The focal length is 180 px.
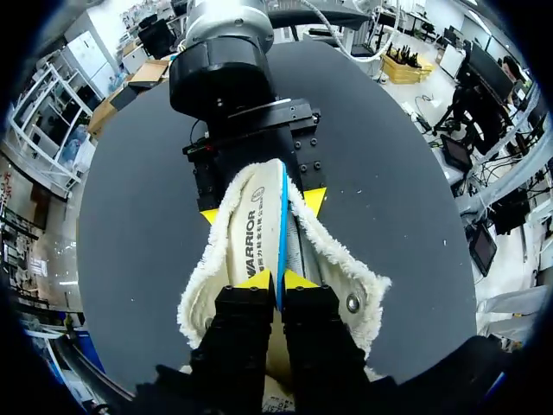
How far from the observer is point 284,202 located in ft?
0.391

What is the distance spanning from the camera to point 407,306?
5.31 inches

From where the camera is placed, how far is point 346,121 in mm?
218

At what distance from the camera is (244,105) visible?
13.0 cm

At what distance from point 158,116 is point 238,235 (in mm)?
319

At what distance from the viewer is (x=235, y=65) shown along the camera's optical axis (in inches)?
2.96

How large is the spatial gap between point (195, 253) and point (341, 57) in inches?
17.80

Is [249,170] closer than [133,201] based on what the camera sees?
Yes

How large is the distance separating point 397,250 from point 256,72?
0.200 metres

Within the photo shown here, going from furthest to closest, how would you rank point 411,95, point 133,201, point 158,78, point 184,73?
point 411,95, point 158,78, point 133,201, point 184,73

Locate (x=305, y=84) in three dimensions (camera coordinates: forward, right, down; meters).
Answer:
(0.253, 0.045, -0.195)

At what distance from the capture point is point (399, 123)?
0.213 metres

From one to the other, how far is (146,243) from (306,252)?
0.654ft

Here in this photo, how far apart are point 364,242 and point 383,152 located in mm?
118

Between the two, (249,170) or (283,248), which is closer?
(283,248)

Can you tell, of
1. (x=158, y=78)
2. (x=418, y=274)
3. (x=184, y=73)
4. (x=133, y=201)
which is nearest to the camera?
(x=184, y=73)

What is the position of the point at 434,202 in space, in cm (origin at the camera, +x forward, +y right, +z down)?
(16.9, 19.7, 0.0)

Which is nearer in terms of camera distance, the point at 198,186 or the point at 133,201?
the point at 198,186

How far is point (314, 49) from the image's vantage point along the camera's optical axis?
1.009 feet

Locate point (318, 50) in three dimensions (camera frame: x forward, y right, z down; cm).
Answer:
(30.5, 9.3, -35.1)

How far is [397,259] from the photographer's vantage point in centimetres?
15.5

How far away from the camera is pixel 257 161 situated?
8.12 inches

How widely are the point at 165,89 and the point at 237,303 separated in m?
0.476
